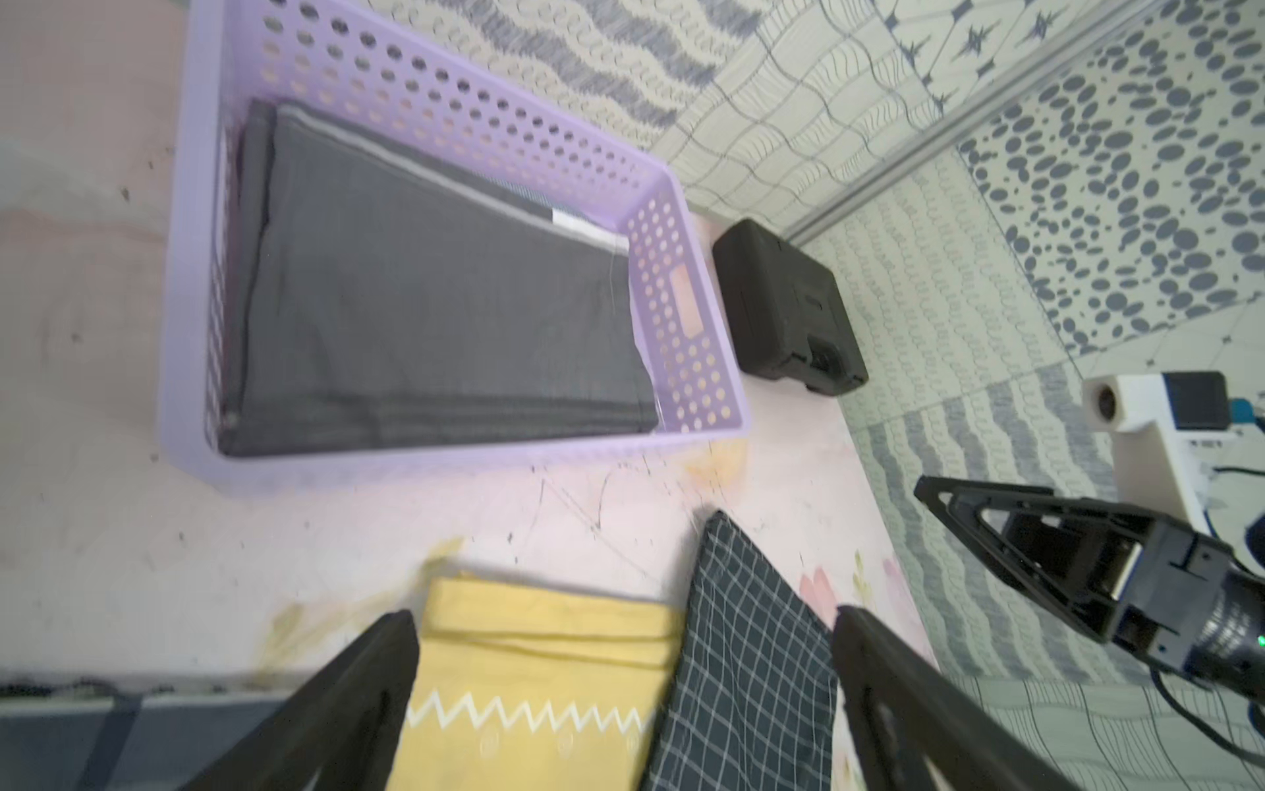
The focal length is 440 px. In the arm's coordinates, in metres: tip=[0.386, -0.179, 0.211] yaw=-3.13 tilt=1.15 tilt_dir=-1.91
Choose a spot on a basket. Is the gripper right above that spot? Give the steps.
Basket: pixel (322, 53)
Where the gripper would land: (397, 665)
Offset right in the image: about -0.133 m
Offset up in the image: about 0.289 m
Image right, in the arm's axes = (cos(yaw), sin(yaw)) = (cos(-3.13), sin(-3.13)) = (-1.000, -0.012)
Image up, in the arm's axes = (-sin(yaw), cos(yaw)) = (0.012, -1.000)
Move = offset right * image right + offset up * image up = -0.133 * (-1.000, -0.012) + 0.289 * (0.012, -1.000) = (0.136, -0.287) m
Target = tip + move = (0.386, -0.179) + (0.136, -0.287) = (0.522, -0.466) m
Length of the move = sqrt(0.136^2 + (-0.287)^2) = 0.318 m
Lined up (within 0.02 m)? 0.318 >= 0.02, so no
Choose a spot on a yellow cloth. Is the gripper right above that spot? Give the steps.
Yellow cloth: pixel (542, 668)
Where the gripper would land: (397, 665)
Offset right in the image: about 0.072 m
Offset up in the image: about -0.001 m
Image right, in the arm's axes = (cos(yaw), sin(yaw)) = (cos(-3.13), sin(-3.13)) = (-1.000, -0.012)
Image up, in the arm's axes = (-sin(yaw), cos(yaw)) = (0.012, -1.000)
Move = offset right * image right + offset up * image up = 0.072 * (-1.000, -0.012) + (-0.001) * (0.012, -1.000) = (-0.072, 0.000) m
Target = tip + move = (0.386, -0.179) + (-0.072, 0.000) = (0.314, -0.179) m
Length of the move = sqrt((-0.072)^2 + 0.000^2) = 0.072 m
Lined up (within 0.02 m)? 0.072 >= 0.02, so no
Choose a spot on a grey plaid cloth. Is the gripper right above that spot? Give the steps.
Grey plaid cloth: pixel (748, 718)
Where the gripper would land: (397, 665)
Offset right in the image: about 0.256 m
Offset up in the image: about -0.029 m
Image right, in the arm's axes = (cos(yaw), sin(yaw)) = (cos(-3.13), sin(-3.13)) = (-1.000, -0.012)
Image up, in the arm's axes = (-sin(yaw), cos(yaw)) = (0.012, -1.000)
Move = offset right * image right + offset up * image up = 0.256 * (-1.000, -0.012) + (-0.029) * (0.012, -1.000) = (-0.256, 0.026) m
Target = tip + move = (0.386, -0.179) + (-0.256, 0.026) = (0.130, -0.153) m
Length of the move = sqrt((-0.256)^2 + 0.026^2) = 0.257 m
Lined up (within 0.02 m)? 0.257 >= 0.02, so no
